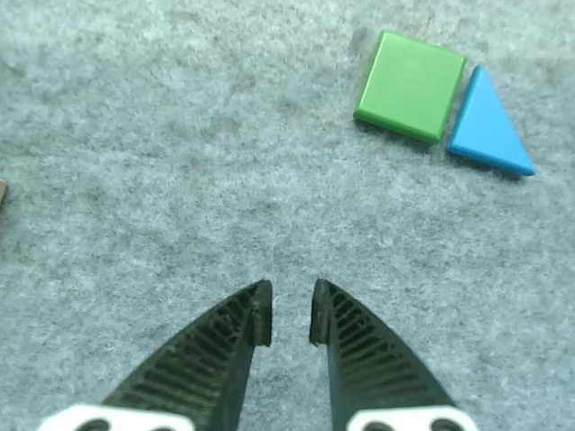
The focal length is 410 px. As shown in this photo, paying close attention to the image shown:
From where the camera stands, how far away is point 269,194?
16.7cm

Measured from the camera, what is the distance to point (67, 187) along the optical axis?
17.1 cm

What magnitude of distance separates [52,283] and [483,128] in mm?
184

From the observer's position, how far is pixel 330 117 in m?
0.168

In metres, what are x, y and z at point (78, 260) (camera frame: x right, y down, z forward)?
(-0.085, 0.018, 0.168)

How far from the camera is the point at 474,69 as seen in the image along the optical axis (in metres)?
0.166

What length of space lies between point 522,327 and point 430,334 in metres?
0.036

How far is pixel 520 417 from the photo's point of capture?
6.06 inches

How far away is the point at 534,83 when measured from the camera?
0.542 ft

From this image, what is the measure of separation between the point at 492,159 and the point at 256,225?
0.098m

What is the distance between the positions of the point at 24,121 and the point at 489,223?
19.6cm

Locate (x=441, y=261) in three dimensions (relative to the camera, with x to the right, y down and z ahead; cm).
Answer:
(6.2, 1.8, 16.1)

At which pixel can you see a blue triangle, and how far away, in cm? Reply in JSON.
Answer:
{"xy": [486, 130], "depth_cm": 16.1}

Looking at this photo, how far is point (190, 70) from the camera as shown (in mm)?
172

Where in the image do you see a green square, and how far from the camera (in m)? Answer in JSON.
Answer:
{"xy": [411, 87], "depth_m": 0.160}

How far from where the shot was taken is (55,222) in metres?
0.170
